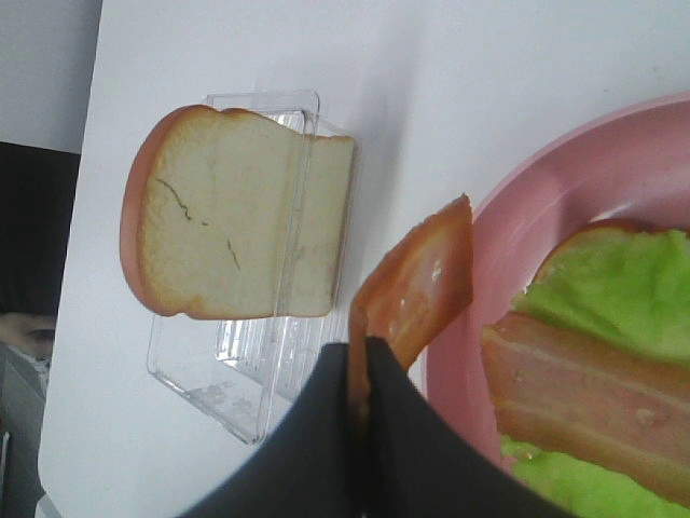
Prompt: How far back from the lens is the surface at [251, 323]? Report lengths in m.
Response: Looks like 0.387 m.

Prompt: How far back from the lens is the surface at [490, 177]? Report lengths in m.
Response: Looks like 0.265 m.

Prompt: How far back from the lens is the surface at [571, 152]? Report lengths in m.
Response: Looks like 0.211 m.

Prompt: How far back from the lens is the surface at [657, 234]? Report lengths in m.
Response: Looks like 0.190 m.

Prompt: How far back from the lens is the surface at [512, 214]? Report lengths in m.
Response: Looks like 0.232 m.

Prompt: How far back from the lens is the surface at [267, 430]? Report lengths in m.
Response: Looks like 0.307 m.

